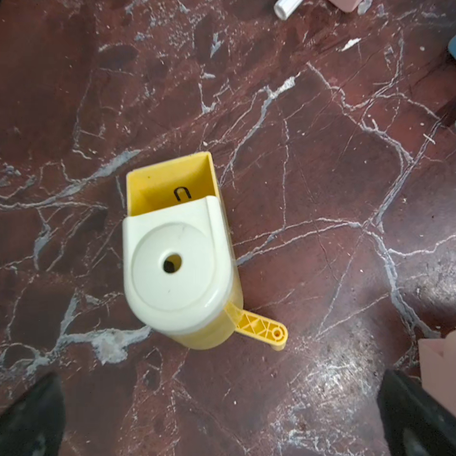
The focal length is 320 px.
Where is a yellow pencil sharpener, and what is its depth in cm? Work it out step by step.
Position in the image: (183, 288)
Edge pixels: (126, 295), (232, 249)
Apparent size = √((232 - 126)² + (295 - 249)²) = 116 px
Physical size ≈ 4.8 cm
Distance = focal length · physical size / apparent size = 320 · 4.8 / 116 = 13.2 cm
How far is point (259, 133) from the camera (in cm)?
22.0
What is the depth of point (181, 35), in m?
0.231
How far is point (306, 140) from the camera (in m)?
0.218
